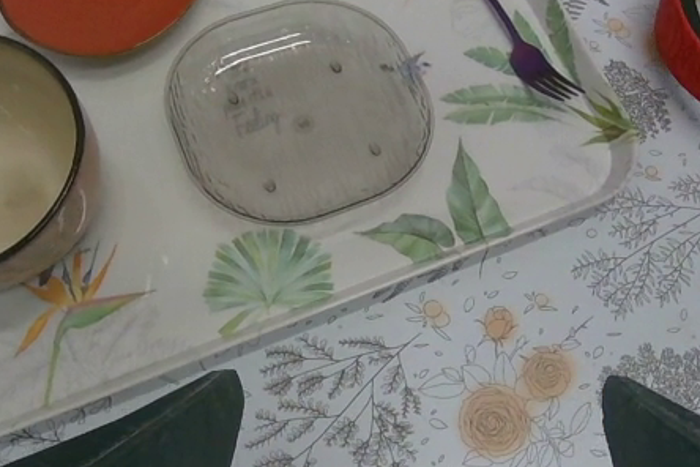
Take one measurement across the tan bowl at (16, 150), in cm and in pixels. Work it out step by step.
Actual size ≈ 11.8 cm
Edges: (16, 41), (16, 283)
Apparent size = 283 − 41 = 242 px
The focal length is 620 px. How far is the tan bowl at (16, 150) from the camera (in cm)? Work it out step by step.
Depth = focal length × actual size ÷ apparent size = 620 × 11.8 ÷ 242 = 30.2 cm
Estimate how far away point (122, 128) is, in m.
0.362
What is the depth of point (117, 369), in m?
0.326
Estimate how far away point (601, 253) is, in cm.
37.5
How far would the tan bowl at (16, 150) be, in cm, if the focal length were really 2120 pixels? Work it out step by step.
Depth = focal length × actual size ÷ apparent size = 2120 × 11.8 ÷ 242 = 103.4 cm
